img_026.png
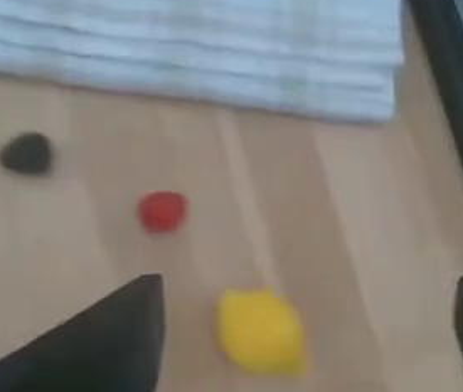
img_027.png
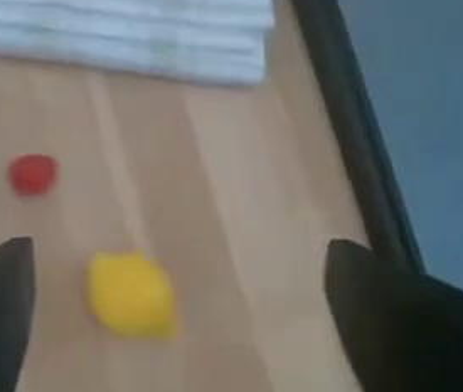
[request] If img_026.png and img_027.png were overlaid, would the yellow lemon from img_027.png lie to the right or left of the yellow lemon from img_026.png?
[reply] Left
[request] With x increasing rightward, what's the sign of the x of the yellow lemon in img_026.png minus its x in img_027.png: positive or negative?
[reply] Positive
